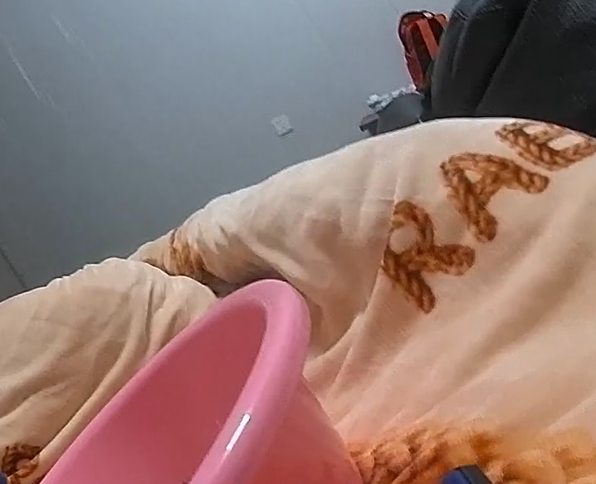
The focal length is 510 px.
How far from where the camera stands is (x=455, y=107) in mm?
614

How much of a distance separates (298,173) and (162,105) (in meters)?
2.374

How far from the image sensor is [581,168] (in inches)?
11.90

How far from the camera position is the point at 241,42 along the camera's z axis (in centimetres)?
248.5

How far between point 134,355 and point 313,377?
22.7 centimetres

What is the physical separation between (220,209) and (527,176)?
384 millimetres

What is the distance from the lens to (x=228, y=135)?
267.8 centimetres

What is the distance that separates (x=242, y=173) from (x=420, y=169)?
239.9 centimetres

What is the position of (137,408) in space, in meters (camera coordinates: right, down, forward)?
(-0.126, 0.131, 0.374)

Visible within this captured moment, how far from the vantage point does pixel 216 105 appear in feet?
8.619

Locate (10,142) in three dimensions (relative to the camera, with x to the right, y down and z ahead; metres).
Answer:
(-1.797, -0.706, 2.871)

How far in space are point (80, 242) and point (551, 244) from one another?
3.148 m

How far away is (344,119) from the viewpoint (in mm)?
2542

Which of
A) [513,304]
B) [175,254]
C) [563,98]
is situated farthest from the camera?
[175,254]

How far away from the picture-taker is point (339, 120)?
2.550 m

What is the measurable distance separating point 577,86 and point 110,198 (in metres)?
2.862

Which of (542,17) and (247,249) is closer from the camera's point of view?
(542,17)

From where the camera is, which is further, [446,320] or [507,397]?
[446,320]

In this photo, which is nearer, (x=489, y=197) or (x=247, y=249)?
(x=489, y=197)

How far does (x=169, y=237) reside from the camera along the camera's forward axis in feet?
2.648

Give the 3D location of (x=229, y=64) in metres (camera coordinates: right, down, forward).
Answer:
(-0.326, -0.932, 2.539)

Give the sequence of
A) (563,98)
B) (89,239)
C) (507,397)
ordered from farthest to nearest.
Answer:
(89,239) → (563,98) → (507,397)

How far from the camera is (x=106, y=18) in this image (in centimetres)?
251.9
